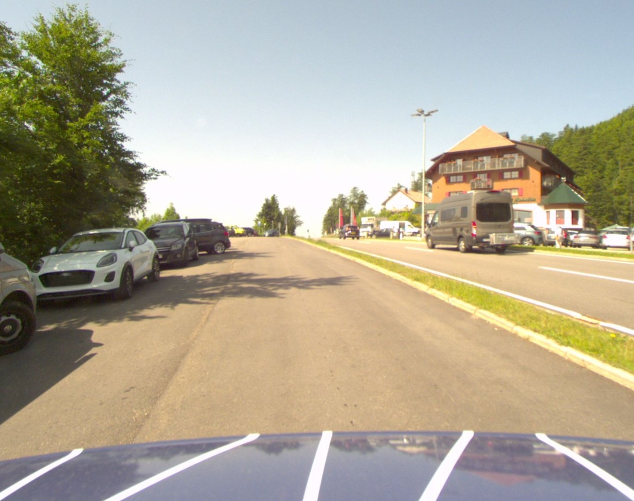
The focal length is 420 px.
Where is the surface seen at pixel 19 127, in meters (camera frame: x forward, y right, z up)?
(12.79, -9.03, 3.77)

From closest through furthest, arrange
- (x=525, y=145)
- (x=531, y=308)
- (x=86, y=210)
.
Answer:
(x=531, y=308), (x=86, y=210), (x=525, y=145)

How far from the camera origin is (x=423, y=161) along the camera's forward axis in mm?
33349

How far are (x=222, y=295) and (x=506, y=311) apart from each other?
5830mm

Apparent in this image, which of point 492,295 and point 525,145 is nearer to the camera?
point 492,295

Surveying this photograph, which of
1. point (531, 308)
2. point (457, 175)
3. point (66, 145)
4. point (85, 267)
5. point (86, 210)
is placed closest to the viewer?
point (531, 308)

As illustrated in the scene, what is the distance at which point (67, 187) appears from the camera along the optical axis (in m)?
15.8

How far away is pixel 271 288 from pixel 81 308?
160 inches

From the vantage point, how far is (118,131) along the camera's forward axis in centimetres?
1784

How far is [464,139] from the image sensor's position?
70391mm

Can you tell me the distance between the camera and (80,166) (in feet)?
45.4

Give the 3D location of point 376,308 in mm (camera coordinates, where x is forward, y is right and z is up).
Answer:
(7710, 1124, -1049)

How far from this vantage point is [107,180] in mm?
14438

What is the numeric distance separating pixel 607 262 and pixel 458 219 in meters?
5.95

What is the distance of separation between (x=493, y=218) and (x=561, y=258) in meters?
2.93

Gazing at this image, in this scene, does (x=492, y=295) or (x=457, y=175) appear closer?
(x=492, y=295)

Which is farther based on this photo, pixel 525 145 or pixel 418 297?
pixel 525 145

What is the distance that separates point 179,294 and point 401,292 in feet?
16.7

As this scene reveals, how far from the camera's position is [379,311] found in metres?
7.39

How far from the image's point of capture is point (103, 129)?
14.9 meters

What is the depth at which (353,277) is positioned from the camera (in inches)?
452

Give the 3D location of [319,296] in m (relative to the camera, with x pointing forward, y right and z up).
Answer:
(8.86, 0.08, -0.95)

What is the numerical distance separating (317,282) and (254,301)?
2.59 metres
